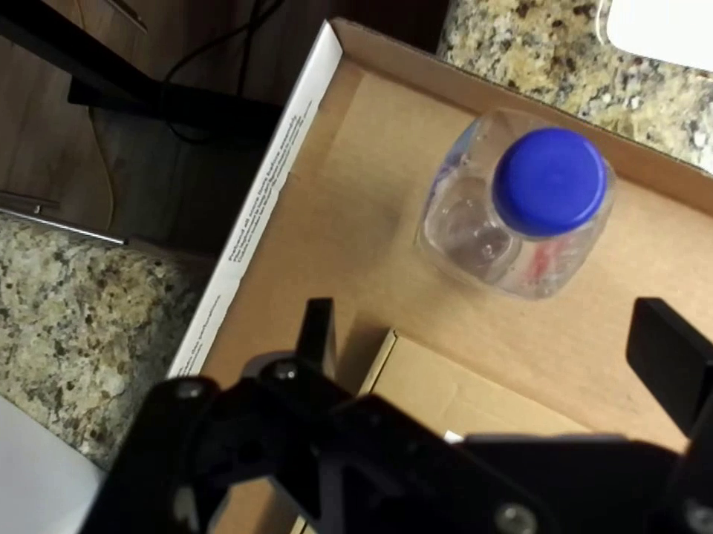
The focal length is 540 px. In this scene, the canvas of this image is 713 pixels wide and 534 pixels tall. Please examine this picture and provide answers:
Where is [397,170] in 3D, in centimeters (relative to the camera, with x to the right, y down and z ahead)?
(2.5, -5.9, 33.2)

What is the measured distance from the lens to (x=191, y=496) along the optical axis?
0.086 meters

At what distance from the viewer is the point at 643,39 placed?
0.327m

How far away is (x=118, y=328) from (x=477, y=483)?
319 millimetres

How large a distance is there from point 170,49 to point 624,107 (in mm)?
1148

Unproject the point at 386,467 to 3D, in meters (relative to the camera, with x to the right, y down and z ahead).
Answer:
(0.005, 0.030, 0.082)

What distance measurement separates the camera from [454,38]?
332 mm

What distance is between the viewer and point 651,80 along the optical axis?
1.048 feet

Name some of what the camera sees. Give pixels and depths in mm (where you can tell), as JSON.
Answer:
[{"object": "speckled tabletop", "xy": [91, 326], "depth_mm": 350}, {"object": "blue cap", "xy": [551, 182], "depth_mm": 145}, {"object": "clear bottle", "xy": [477, 236]}, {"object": "small flat carton", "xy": [470, 386], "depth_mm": 300}]

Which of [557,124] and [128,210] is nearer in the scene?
[557,124]

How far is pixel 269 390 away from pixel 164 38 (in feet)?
4.299

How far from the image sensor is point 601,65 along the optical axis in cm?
32.3

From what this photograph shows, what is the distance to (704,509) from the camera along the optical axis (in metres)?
0.068

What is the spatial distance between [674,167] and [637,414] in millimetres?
144

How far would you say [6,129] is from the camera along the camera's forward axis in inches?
50.35

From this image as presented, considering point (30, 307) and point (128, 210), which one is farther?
point (128, 210)

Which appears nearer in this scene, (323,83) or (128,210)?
(323,83)

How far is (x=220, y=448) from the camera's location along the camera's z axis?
0.112m
